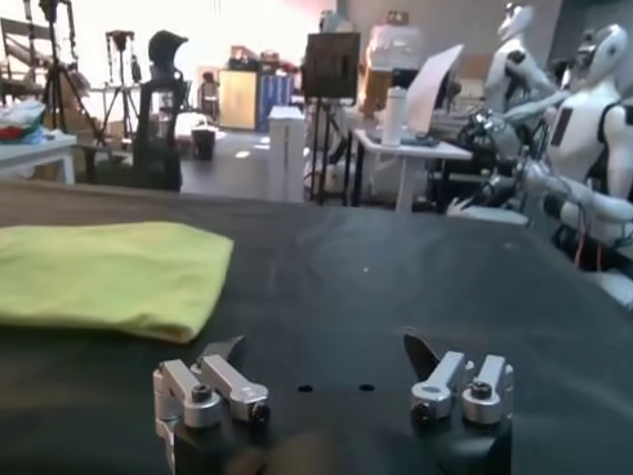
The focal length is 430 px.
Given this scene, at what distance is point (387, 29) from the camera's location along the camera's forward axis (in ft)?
21.666

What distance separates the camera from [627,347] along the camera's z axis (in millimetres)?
398

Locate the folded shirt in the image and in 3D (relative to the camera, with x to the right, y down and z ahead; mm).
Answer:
(72, 274), at (-237, 36, 404)

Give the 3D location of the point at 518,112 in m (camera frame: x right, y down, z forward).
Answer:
(1.195, -0.733, 2.536)

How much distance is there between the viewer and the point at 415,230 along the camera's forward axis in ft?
2.203

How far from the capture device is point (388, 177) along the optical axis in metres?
3.757

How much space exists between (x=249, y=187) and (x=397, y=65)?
3891mm

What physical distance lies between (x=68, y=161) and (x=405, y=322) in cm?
132.9

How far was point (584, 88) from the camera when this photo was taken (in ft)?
5.828

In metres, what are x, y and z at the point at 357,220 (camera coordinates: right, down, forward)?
(0.067, -0.028, 0.700)

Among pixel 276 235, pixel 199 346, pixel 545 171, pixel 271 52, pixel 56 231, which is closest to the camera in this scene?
pixel 199 346

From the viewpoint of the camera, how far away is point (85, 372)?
306mm

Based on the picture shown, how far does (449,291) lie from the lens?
484 mm

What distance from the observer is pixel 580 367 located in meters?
0.363

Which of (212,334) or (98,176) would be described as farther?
(98,176)

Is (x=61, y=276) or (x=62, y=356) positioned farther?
(x=61, y=276)

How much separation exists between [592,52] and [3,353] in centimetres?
209.9

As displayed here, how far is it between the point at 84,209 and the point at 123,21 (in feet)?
23.300
